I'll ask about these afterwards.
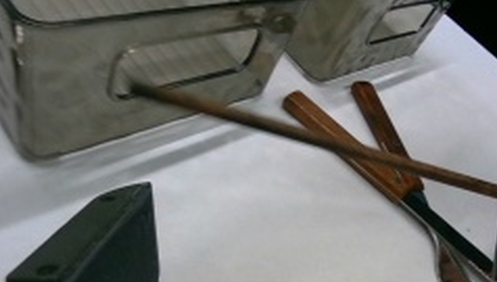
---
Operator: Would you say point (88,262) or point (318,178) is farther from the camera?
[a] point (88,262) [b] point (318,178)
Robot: b
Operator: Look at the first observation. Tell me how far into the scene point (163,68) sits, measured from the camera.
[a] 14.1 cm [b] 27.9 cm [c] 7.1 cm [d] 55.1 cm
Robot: b
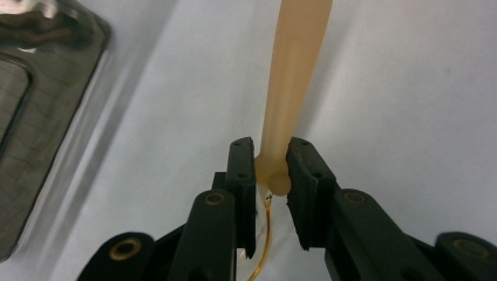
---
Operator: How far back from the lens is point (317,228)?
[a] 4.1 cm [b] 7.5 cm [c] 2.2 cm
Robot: b
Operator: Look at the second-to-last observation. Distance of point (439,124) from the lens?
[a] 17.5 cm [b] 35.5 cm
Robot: b
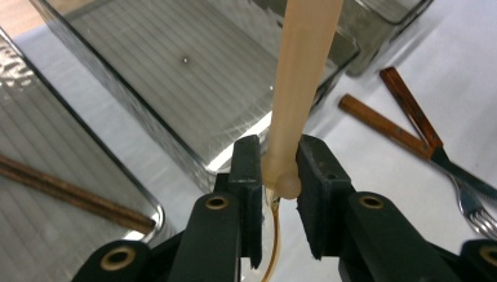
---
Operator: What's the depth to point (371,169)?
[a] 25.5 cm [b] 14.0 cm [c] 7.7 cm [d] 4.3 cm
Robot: a
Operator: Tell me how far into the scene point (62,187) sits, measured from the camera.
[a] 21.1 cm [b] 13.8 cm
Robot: a
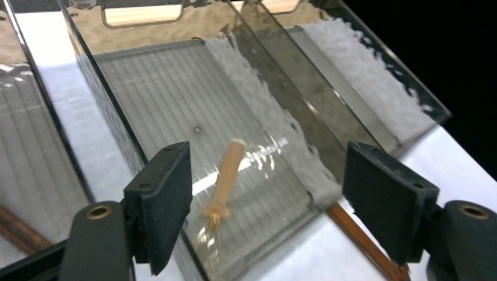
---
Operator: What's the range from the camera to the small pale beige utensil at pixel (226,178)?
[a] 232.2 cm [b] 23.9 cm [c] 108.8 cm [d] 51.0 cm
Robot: b
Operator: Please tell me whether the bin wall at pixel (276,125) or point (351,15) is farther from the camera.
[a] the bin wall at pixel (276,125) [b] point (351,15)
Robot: b
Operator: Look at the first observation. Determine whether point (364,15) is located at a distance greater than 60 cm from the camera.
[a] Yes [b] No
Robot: b
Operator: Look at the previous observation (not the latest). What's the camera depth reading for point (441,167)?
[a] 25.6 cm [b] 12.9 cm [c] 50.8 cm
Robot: a
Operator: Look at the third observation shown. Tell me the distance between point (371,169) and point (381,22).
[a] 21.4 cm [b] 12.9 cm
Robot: b
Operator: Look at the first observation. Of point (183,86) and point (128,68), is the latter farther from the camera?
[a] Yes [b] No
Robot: b
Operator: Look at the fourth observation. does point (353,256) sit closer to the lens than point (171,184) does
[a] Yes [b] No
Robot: b
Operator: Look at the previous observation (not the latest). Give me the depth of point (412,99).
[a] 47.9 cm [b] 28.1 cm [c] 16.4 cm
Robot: b
